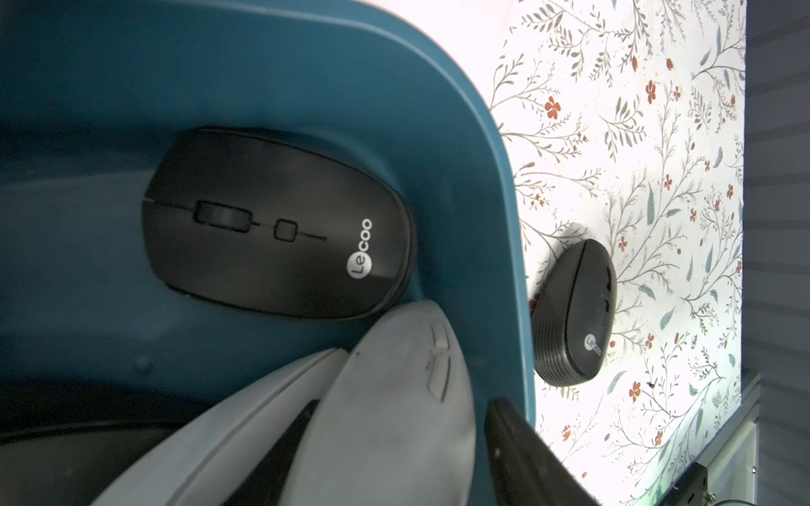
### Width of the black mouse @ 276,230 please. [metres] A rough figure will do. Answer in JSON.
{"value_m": 0.05}

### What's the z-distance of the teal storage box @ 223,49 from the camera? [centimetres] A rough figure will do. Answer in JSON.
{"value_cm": 6}

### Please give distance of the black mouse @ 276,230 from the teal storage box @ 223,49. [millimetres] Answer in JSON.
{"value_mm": 45}

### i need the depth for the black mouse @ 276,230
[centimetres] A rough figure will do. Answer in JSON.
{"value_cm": 9}

